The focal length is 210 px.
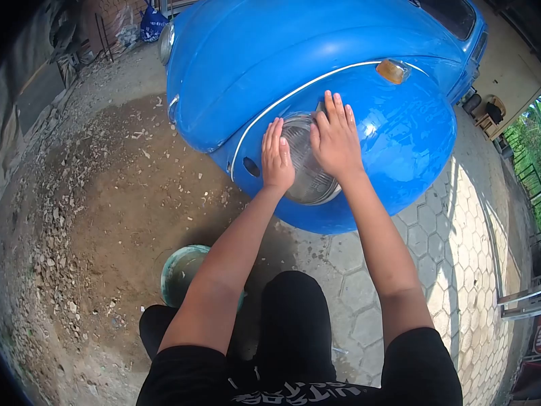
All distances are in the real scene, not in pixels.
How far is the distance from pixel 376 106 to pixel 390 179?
17.3 cm

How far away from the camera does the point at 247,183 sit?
72.5 cm

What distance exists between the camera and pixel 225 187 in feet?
3.378

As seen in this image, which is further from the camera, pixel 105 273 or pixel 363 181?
pixel 105 273

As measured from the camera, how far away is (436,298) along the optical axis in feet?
2.905

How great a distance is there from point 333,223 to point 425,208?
1019 millimetres

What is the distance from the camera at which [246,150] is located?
0.628 metres

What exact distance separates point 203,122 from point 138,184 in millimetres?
630

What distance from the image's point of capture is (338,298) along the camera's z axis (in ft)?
2.776

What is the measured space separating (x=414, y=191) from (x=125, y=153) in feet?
4.619

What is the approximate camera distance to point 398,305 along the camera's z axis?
0.885 feet

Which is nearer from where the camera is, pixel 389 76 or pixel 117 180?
pixel 389 76

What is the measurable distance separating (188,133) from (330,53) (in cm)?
53.8

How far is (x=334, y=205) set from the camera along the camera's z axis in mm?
533

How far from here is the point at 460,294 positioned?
36.20 inches

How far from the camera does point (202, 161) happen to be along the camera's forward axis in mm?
1064

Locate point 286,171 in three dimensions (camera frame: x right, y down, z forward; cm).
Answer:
(3.4, -6.9, 45.3)

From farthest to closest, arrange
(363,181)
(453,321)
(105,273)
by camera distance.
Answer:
1. (453,321)
2. (105,273)
3. (363,181)

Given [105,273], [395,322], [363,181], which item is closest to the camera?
[395,322]

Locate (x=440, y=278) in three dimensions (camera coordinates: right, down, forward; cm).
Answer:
(109.6, 48.7, 94.6)

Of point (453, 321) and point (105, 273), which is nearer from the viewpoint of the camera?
point (105, 273)

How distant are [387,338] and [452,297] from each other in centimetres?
130.5

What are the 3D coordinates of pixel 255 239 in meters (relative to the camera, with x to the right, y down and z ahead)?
(-0.029, 0.069, 0.388)
